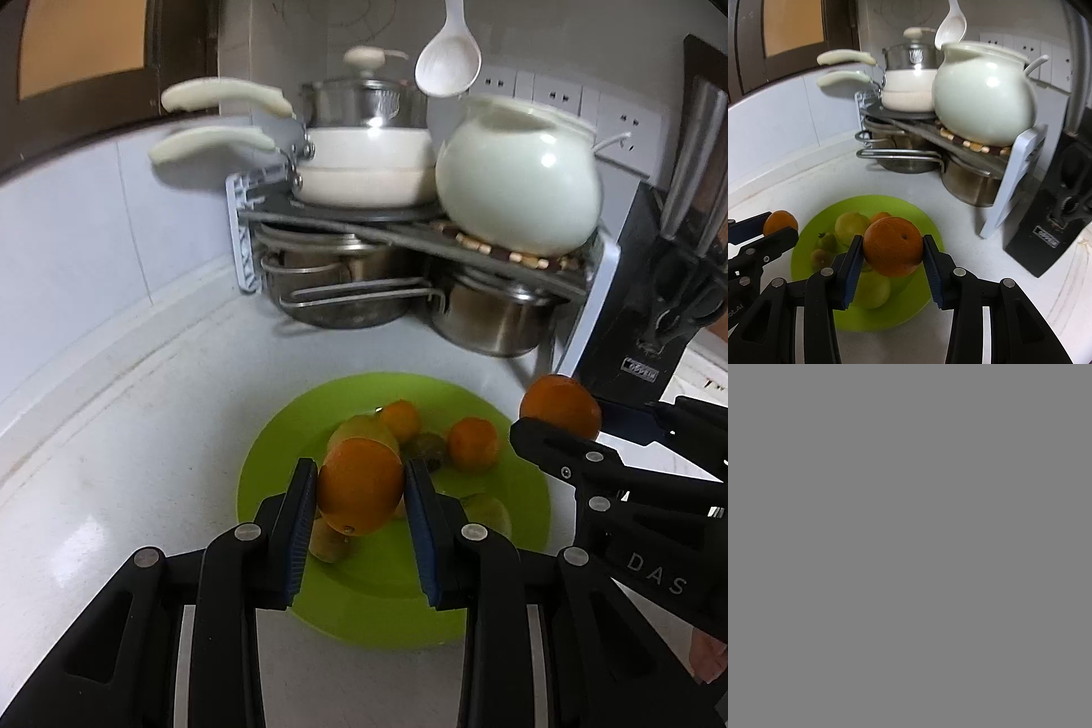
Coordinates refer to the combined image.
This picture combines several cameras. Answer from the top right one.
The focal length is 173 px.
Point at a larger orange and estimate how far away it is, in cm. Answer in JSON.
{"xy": [893, 246], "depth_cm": 9.8}
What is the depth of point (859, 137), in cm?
33.0
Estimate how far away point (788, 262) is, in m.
0.224
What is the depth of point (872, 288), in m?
0.158
